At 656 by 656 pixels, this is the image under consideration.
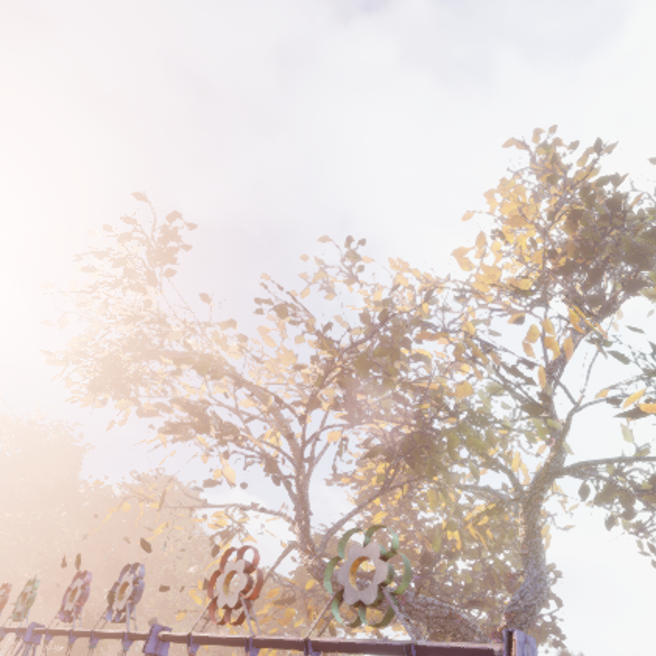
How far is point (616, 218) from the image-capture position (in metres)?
26.6

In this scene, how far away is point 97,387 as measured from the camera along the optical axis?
26448 millimetres

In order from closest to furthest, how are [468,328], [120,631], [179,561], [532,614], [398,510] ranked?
1. [120,631]
2. [532,614]
3. [468,328]
4. [398,510]
5. [179,561]

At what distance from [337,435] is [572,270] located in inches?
561

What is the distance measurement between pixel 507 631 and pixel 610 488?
2824 centimetres

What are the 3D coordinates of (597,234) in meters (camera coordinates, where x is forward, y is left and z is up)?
(23.87, -11.80, 3.97)

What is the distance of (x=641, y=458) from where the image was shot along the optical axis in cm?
2036

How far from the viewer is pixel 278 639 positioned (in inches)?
227

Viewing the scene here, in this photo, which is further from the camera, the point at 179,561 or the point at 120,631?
the point at 179,561

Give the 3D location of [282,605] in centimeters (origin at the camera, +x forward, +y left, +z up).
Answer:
(2738, 268, -1617)

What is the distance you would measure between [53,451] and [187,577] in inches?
1230

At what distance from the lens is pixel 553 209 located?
83.1 ft

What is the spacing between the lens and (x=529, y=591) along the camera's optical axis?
63.0 feet

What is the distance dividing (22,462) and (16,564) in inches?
559

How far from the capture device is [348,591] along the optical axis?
5.52 metres

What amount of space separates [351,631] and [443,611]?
2832cm

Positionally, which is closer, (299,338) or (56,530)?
(299,338)

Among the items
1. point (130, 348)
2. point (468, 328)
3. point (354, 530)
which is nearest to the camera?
point (354, 530)

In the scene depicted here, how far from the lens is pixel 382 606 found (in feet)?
61.8

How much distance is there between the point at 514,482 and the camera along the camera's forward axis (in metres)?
22.2

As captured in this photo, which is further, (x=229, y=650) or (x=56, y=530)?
(x=56, y=530)

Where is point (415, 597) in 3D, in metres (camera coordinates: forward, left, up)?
(19.06, -3.37, -10.67)

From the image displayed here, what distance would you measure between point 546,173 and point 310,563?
20.8m
